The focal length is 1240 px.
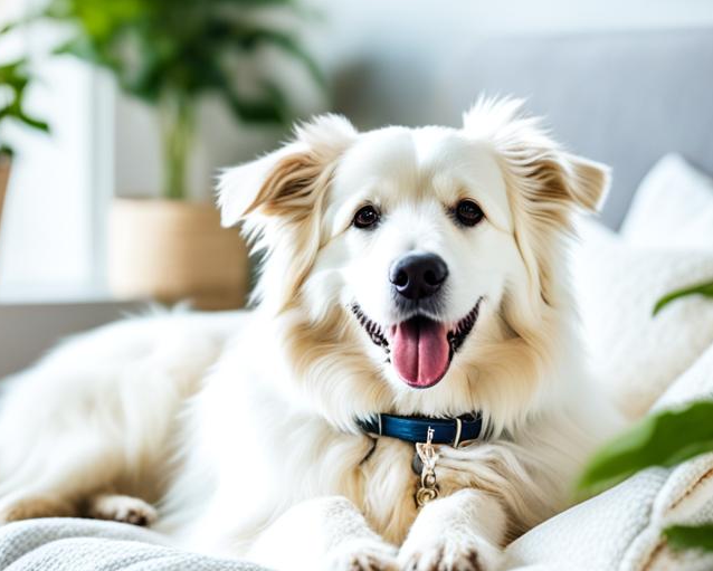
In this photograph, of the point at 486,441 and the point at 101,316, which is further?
the point at 101,316

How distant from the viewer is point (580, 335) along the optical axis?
6.88 ft

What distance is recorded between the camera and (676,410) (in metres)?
1.25

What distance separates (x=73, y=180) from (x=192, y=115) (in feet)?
1.94

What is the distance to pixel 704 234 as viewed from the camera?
2473 millimetres

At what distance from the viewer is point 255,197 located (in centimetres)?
193

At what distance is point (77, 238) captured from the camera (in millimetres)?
4389

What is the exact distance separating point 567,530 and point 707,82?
1416 millimetres

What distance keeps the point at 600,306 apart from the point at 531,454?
565 millimetres

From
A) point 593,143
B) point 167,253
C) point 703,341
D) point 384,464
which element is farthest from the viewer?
point 167,253

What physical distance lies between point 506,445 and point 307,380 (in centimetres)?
32

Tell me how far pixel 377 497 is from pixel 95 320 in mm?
2178

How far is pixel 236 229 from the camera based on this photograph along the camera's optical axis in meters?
3.87

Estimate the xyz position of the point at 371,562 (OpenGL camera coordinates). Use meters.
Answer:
(0.02, -0.35, -1.56)

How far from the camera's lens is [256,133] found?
4.48 meters

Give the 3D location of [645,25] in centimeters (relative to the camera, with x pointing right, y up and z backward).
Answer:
(73, 66, -314)

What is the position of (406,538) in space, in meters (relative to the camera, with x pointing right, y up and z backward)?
(0.07, -0.37, -1.80)

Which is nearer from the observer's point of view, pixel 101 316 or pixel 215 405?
pixel 215 405

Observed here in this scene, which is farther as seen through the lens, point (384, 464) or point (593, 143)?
point (593, 143)

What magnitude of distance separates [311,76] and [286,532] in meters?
2.59

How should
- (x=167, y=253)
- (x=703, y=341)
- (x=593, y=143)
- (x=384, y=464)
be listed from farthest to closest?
(x=167, y=253) > (x=593, y=143) > (x=703, y=341) > (x=384, y=464)

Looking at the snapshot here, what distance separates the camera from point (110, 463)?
2327 millimetres

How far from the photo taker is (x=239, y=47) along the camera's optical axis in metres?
4.02
